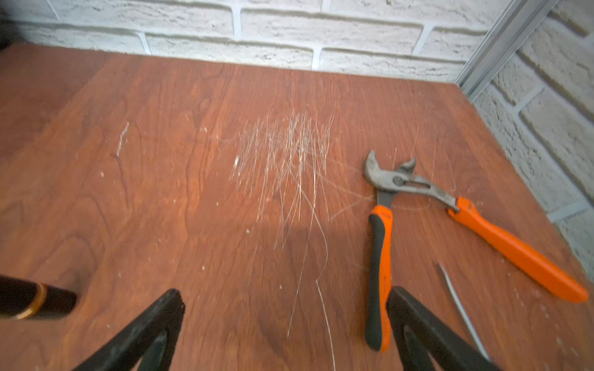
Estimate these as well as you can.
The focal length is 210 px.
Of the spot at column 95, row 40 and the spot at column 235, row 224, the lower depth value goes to the spot at column 235, row 224.
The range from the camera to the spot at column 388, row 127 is 274 mm.
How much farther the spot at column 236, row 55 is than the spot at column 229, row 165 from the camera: 148 mm.
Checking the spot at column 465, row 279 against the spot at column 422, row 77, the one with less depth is the spot at column 465, row 279.
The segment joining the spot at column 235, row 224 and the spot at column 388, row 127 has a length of 224 mm.
